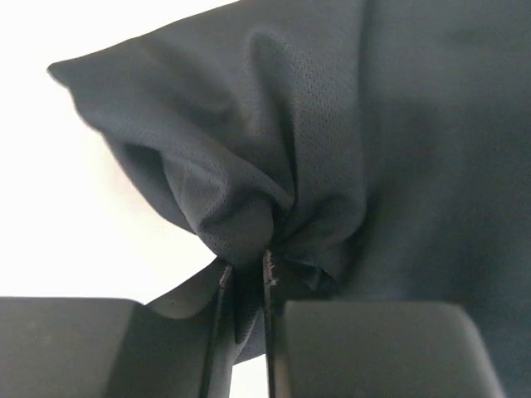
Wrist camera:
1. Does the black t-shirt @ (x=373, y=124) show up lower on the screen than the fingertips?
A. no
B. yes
A. no
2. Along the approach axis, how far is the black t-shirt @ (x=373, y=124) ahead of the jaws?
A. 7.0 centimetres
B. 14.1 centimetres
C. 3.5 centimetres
C. 3.5 centimetres
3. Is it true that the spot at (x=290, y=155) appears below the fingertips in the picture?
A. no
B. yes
A. no
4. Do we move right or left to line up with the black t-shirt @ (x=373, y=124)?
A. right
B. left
A. right
